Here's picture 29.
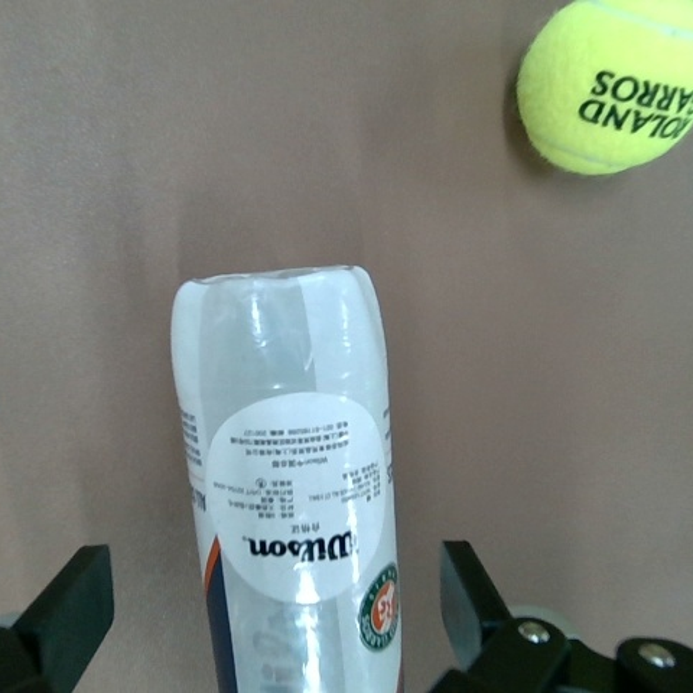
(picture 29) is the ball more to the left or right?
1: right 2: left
1
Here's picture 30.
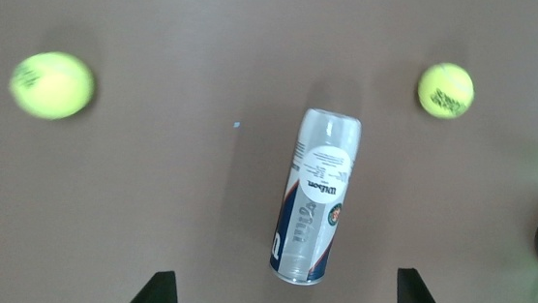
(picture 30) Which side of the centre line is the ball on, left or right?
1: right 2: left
2
